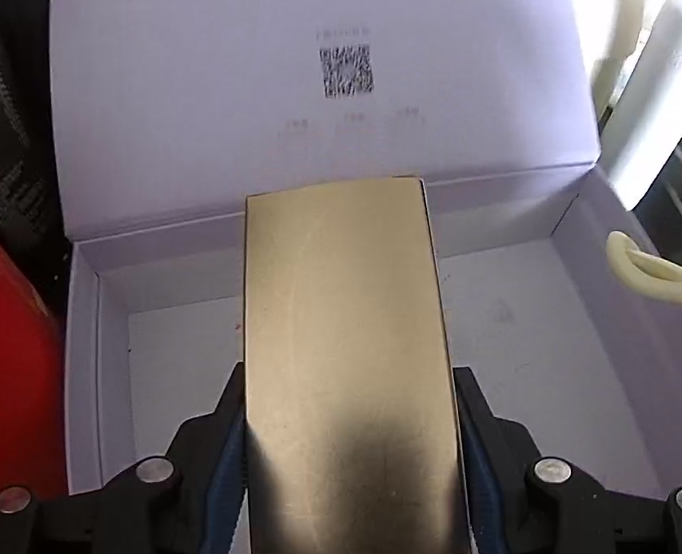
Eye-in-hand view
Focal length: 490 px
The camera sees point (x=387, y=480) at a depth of nine centimetres.
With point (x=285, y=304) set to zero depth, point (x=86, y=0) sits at four centimetres.
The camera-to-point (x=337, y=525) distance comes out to nine centimetres.
